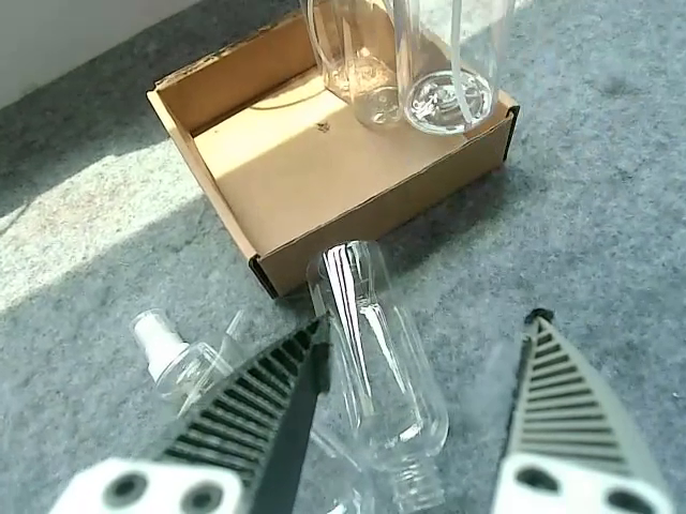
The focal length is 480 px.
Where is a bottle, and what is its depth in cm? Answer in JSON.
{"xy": [397, 409], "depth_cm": 21.4}
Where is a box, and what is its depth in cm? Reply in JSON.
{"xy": [298, 181], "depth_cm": 28.6}
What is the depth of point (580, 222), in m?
0.244
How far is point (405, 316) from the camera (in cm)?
23.5
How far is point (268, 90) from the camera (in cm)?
32.8
